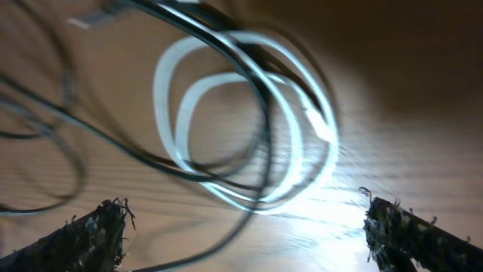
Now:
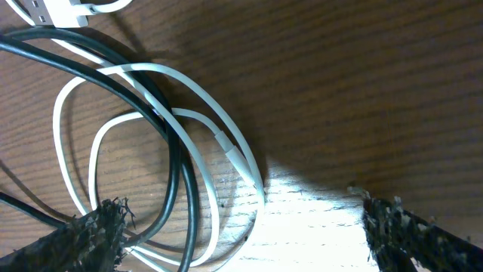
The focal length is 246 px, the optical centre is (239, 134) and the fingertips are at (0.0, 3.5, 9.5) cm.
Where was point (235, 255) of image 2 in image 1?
[298, 195]
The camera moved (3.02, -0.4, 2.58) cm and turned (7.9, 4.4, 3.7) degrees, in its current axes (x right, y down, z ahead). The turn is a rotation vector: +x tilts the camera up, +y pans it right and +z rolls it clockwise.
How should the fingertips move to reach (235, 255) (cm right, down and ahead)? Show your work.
Match in image 1: (298, 195)
Lens distortion: small
Corrected for the turn = (298, 195) rotated by (-7.9, -4.4, -3.7) degrees = (285, 228)
Shift in x = 285 - 235 = 50 px
Pixels from centre = 285 - 239 = 46 px
Depth = (focal length × move right - pixels from centre × move ahead) / shift = (246 × 3.02 - 46 × 2.58) / 50 = (742.92 - 118.68) / 50 = 624.24 / 50 = 12.5 cm
Right of the camera = (x - centre x) × depth / focal length = (235 - 239) × 12.5 / 246 = -0.2 cm
Down from the camera = (y - centre y) × depth / focal length = (255 - 134) × 12.5 / 246 = 6.1 cm
From the fingertips = (right, down, depth) - fingertips = (-0.2, 6.1, 12.5) - (0.0, 3.5, 9.5) = (-0.2, 2.6, 3.0) cm
Would closing now pinch that exact spot? no
